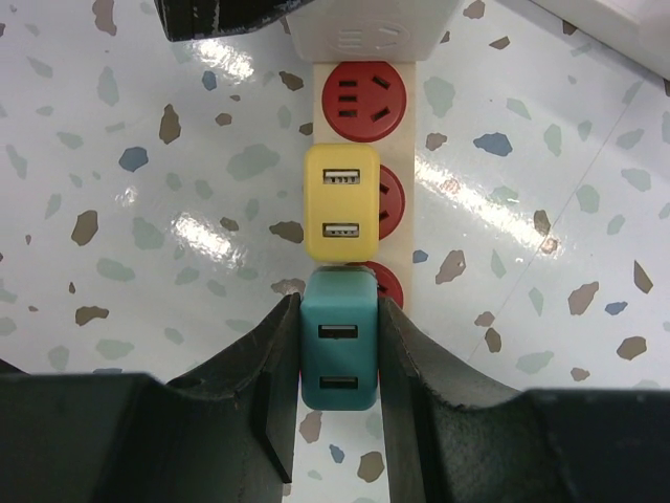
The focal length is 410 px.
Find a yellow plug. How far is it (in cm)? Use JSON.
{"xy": [340, 204], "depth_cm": 13.8}
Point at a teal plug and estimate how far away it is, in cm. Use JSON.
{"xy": [337, 367], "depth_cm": 12.8}
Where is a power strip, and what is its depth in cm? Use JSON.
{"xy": [406, 141], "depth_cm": 18.2}
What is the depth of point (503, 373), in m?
0.223
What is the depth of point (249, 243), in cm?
21.7
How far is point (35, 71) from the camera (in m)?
0.209
